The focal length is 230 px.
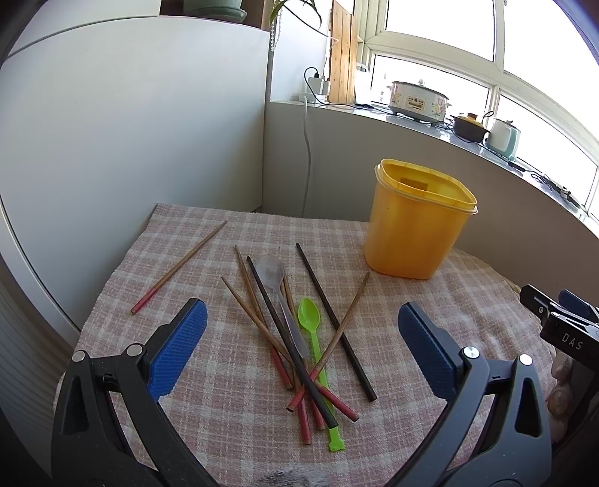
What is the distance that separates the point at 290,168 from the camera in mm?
585

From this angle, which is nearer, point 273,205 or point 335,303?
point 335,303

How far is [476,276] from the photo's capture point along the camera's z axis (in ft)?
1.05

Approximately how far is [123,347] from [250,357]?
0.486 ft

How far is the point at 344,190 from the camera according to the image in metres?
0.53

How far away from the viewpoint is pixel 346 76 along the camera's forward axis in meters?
0.77

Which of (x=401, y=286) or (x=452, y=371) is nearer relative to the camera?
(x=452, y=371)

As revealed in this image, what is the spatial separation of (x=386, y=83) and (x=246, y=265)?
46.34 inches

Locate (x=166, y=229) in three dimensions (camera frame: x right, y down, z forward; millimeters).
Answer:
(-229, -14, 350)

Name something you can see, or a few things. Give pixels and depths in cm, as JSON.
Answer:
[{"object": "yellow tub", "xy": [416, 221], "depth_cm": 25.0}, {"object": "green plastic spoon", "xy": [310, 326], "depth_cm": 23.7}, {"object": "metal spoon", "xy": [277, 284], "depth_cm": 28.5}, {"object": "white cabinet", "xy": [131, 131], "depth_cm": 27.4}]

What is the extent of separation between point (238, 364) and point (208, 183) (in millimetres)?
408

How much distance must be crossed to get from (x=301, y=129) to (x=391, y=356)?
0.50 meters

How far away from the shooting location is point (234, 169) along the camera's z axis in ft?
1.77

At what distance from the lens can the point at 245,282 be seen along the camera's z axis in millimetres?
285

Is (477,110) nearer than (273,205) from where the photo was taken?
No

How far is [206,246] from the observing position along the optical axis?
1.084ft

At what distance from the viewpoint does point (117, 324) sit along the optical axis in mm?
198

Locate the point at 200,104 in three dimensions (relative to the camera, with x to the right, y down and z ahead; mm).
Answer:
(-196, -260, 370)
